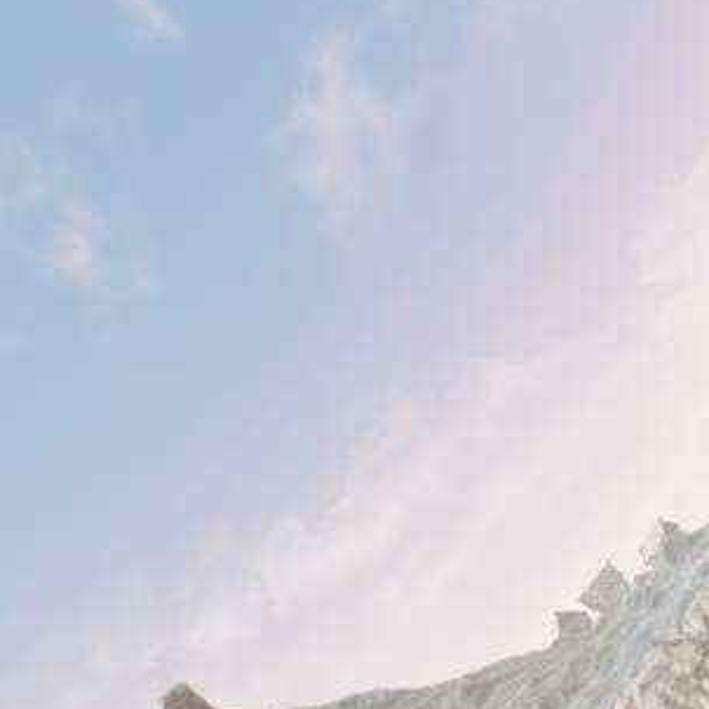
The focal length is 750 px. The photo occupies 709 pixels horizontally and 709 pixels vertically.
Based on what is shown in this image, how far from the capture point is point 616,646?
6207 cm

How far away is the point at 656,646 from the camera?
157ft

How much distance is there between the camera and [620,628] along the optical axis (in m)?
66.5

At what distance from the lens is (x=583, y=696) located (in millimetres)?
54801

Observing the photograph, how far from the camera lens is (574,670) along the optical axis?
65393 millimetres

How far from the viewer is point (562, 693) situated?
60538mm
